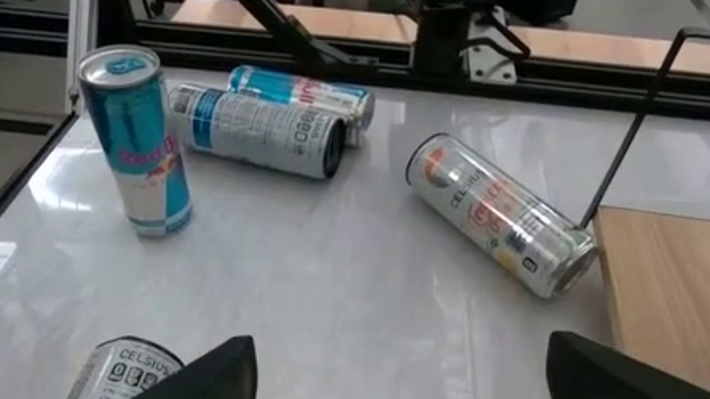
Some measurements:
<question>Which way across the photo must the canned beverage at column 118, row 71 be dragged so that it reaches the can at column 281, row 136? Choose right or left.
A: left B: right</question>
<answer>B: right</answer>
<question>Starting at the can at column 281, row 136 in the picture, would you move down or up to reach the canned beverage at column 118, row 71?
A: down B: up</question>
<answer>B: up</answer>
